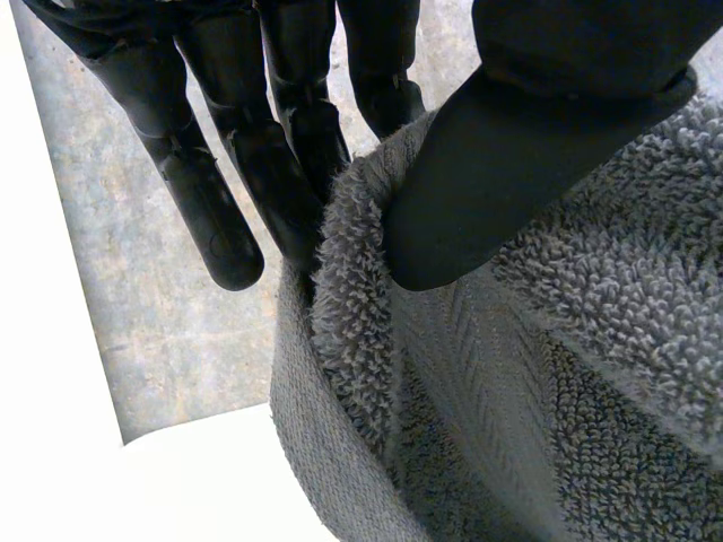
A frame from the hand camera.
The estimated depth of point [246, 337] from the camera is 686 mm.
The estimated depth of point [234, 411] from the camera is 685 mm.
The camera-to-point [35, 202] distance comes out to 600 mm.
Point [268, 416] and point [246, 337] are 124 mm apart.
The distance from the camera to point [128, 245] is 656 mm.
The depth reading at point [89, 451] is 575 mm.
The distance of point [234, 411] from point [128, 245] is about 298 mm.
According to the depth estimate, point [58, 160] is 635 mm from the camera.
